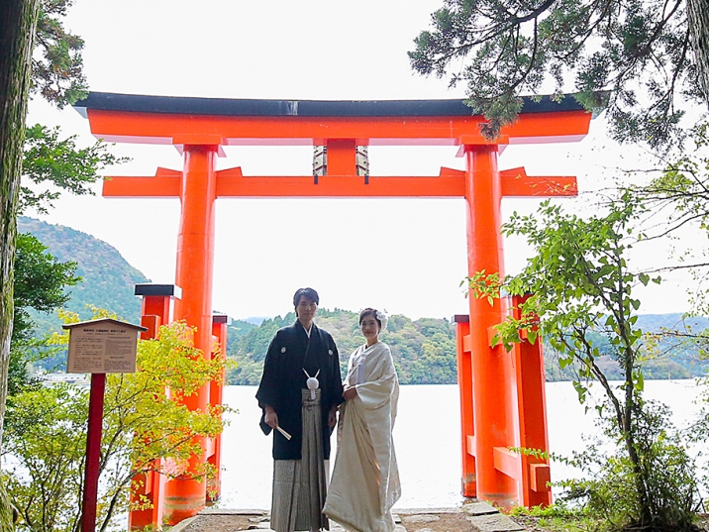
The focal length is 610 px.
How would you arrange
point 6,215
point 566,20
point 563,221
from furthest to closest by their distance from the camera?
point 566,20 → point 563,221 → point 6,215

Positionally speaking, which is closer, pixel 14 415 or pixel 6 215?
pixel 6 215

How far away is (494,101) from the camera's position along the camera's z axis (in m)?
5.91

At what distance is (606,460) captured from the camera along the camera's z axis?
14.0ft

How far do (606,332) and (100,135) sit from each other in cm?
718

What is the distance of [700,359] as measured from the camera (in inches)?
187

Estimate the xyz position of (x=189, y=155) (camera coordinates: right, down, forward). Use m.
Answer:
(-2.26, -1.49, 8.43)

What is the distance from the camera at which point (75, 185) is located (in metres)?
4.75

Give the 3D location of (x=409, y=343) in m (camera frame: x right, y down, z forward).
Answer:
(1.40, 2.04, 15.89)

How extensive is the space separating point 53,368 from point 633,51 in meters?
5.94

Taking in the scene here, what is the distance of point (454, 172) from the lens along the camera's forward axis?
29.1 ft

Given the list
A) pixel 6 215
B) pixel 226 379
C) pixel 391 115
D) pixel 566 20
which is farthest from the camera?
pixel 391 115

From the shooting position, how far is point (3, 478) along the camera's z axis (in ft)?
11.9

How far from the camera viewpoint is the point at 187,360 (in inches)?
222

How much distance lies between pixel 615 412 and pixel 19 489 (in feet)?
15.0

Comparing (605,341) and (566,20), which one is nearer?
(605,341)

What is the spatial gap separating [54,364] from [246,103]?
456cm

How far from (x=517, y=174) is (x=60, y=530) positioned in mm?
6832

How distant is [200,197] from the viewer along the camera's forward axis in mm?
8211

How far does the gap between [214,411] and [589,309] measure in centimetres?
396

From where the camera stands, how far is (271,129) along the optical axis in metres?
8.62

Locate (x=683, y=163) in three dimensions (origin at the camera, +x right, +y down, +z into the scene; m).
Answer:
(2.53, -0.77, 4.83)

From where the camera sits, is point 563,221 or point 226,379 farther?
point 226,379
